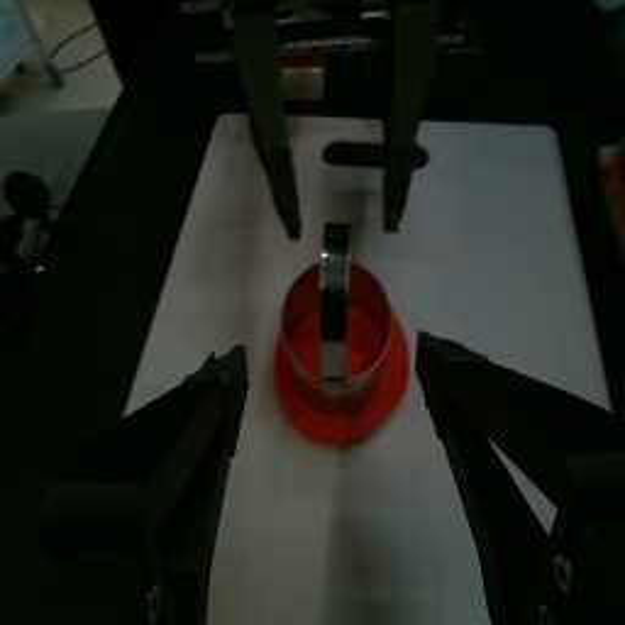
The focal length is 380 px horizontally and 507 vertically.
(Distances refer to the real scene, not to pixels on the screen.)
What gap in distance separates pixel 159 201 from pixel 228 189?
55 mm

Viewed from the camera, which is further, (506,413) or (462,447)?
(462,447)

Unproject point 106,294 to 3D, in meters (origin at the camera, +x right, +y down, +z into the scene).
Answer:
(-0.144, -0.010, 0.266)

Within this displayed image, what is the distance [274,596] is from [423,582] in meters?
0.07

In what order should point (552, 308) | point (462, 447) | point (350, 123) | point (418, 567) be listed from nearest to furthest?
point (462, 447), point (418, 567), point (552, 308), point (350, 123)

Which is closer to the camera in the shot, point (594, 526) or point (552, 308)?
point (594, 526)

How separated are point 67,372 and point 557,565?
0.26 metres

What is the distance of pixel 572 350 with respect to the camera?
0.24 m

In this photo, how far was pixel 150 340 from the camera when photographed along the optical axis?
0.815ft

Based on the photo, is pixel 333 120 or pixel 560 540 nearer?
pixel 560 540

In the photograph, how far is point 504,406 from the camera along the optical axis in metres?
0.09

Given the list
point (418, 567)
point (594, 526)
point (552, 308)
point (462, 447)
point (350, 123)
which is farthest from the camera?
point (350, 123)

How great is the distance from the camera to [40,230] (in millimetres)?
295

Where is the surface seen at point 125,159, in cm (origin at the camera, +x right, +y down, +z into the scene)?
(-16.2, -9.9, 32.9)

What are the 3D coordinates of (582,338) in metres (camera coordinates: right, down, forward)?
(0.171, 0.012, 0.239)

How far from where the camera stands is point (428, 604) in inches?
7.08

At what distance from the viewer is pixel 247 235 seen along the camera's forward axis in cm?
28.6

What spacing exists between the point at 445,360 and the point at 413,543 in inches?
4.13

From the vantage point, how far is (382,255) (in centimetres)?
27.4

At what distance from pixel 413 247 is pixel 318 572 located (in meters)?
0.17

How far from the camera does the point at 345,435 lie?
214mm

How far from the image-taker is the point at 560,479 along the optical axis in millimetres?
73

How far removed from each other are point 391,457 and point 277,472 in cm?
6.4
